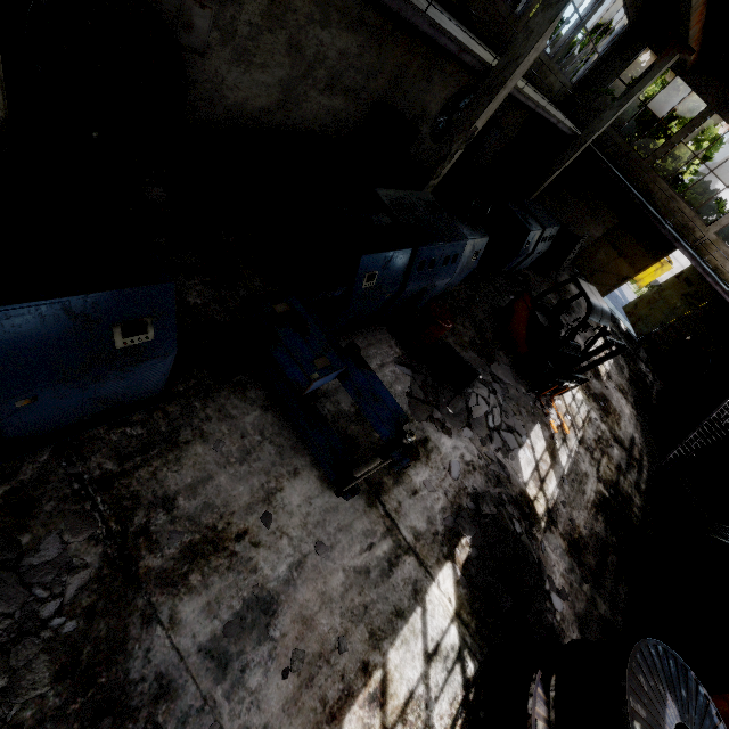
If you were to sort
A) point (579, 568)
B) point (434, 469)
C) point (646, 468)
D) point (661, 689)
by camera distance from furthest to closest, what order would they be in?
point (646, 468) > point (579, 568) > point (434, 469) > point (661, 689)

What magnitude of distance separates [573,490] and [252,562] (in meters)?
7.54

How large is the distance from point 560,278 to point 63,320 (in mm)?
19090

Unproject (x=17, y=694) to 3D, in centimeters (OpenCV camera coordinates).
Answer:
(-265, 252, 279)

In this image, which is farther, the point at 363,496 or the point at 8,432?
the point at 363,496

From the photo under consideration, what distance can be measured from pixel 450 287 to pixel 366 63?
19.6 ft

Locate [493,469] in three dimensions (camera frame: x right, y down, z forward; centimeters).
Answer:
(258, 210, 727)

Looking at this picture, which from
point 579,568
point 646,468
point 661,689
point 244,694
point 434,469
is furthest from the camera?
point 646,468

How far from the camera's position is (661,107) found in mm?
18266

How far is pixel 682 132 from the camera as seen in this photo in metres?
15.8

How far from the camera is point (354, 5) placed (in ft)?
25.4

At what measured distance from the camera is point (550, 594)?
6.35m

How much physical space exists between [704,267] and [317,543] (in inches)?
742

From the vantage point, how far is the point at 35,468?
3527 millimetres

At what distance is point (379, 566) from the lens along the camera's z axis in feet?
16.1

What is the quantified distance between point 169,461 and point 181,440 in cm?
29

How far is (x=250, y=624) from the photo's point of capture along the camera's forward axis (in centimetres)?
381

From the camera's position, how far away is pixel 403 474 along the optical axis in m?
5.97

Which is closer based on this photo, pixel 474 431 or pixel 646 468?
pixel 474 431

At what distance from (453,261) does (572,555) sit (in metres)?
6.45

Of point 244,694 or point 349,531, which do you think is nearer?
point 244,694

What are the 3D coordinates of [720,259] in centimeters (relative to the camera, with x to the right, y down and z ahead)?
(1593, -472, 1631)

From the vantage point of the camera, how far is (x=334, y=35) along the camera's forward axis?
8.05 meters
